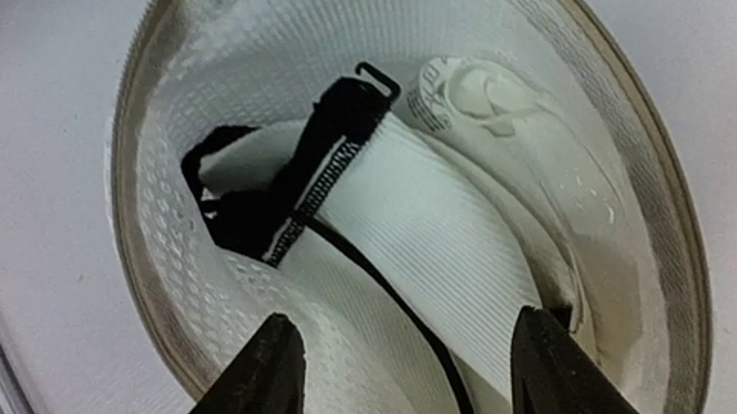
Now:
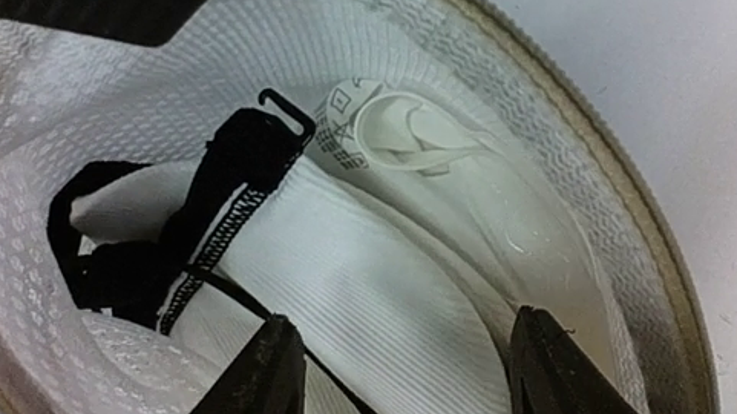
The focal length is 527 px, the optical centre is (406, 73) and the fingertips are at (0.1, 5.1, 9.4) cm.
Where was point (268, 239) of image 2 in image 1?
[361, 187]
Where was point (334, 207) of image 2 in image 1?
[416, 158]
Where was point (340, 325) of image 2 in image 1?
[415, 264]
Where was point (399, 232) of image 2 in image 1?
[467, 181]
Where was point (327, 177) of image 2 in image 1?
[410, 130]
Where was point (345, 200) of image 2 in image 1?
[425, 150]
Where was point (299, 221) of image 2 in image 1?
[386, 171]
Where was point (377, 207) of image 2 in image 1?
[452, 157]
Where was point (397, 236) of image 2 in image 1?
[465, 185]
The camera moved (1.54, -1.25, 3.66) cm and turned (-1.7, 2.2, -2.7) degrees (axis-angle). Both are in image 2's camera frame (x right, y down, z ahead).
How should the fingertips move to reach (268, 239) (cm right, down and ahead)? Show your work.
In image 1: (361, 187)
Lens distortion: too large to triangulate
Estimated depth ≈ 13.3 cm
Right of the camera ≈ -3.7 cm
Down from the camera ≈ 4.4 cm
Offset = (right, down, depth) − fingertips = (-3.7, 4.4, 13.3) − (0.1, 5.1, 9.4) = (-3.8, -0.7, 3.9) cm
Between the fingers? no
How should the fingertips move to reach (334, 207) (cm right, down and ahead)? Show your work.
In image 1: (416, 158)
Lens distortion: small
Without the rotation = (416, 158) rotated by (1.7, -2.2, 2.7) degrees = (392, 142)
Disparity in y = 142 − 207 = -65 px
Pixels from centre = 142 − 73 = 69 px
Depth = (focal length × move down − pixels from centre × move ahead) / disparity = (527 × (-1.25) − 69 × 3.66) / (-65) = (-658.75 − 252.54) / (-65) = -911.29 / (-65) = 14.0 cm
Right of the camera ≈ -2.0 cm
Down from the camera ≈ 3.7 cm
Offset = (right, down, depth) − fingertips = (-2.0, 3.7, 14.0) − (0.1, 5.1, 9.4) = (-2.1, -1.4, 4.6) cm
Between the fingers? no
